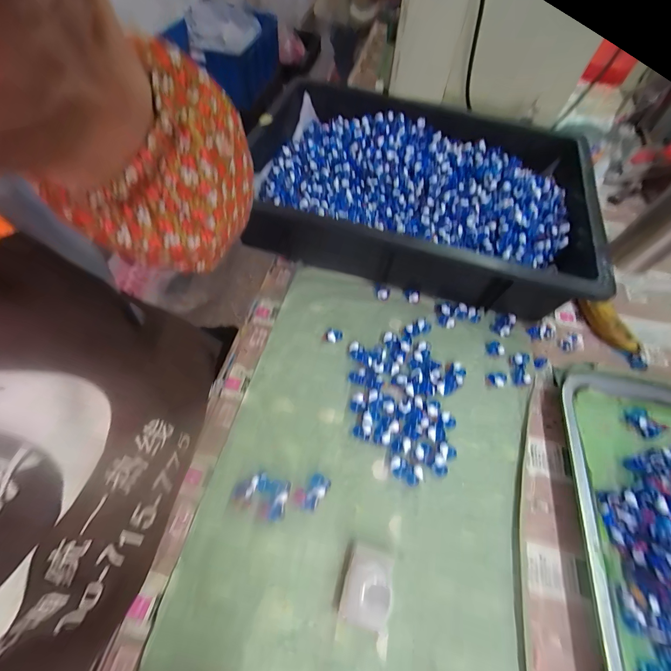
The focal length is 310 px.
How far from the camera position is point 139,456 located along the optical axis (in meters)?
0.23

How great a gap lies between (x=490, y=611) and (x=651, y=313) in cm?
41.1

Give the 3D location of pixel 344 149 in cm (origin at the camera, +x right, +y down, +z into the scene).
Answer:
(1.4, -29.6, 48.6)

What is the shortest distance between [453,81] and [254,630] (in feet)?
2.89

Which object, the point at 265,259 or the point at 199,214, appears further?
the point at 265,259

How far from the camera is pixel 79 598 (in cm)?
20.7

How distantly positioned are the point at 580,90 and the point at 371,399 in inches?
24.96

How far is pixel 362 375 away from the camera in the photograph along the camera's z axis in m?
0.33

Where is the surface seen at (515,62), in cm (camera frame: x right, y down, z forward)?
(27.5, -41.7, 46.6)

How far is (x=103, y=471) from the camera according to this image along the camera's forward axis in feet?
0.69

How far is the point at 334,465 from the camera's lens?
0.981 feet

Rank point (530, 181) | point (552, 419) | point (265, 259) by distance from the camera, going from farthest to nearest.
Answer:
1. point (265, 259)
2. point (530, 181)
3. point (552, 419)

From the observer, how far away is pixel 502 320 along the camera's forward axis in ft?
1.23

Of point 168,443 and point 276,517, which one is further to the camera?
point 276,517

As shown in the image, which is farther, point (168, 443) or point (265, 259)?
point (265, 259)

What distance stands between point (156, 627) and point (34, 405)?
0.663ft

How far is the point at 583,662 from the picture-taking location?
0.24 meters

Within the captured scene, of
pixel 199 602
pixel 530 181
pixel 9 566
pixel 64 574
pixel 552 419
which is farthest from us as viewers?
pixel 530 181

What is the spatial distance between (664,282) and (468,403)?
34.9 cm

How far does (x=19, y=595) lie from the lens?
170 millimetres

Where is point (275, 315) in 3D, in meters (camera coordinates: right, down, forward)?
(-0.074, -0.025, 0.380)

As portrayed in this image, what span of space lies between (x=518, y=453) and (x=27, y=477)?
1.260 ft

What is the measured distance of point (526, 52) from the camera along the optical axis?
0.46 m
